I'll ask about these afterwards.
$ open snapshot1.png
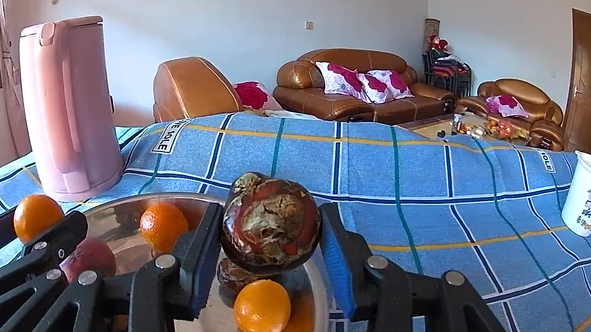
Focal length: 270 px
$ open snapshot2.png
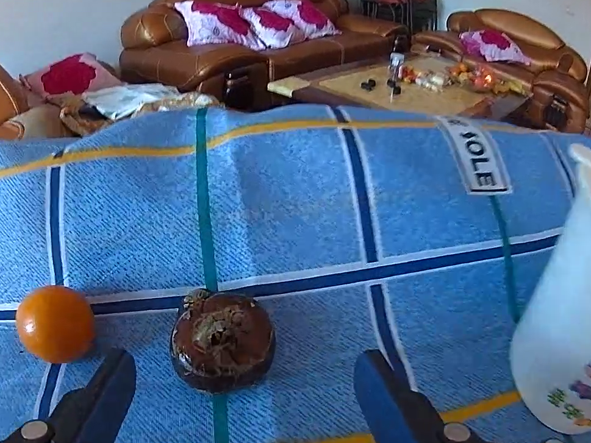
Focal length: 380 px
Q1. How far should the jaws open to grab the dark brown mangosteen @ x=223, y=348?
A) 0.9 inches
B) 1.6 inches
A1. B

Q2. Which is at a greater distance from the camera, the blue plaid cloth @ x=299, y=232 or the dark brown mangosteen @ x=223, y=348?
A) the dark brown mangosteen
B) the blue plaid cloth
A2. B

